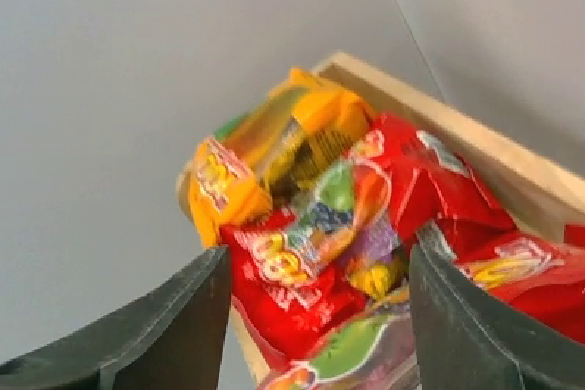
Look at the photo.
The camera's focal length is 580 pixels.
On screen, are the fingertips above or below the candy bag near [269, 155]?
below

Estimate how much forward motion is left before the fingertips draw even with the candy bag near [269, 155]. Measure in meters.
roughly 0.194 m

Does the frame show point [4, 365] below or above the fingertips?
below

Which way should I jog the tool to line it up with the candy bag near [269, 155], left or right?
left

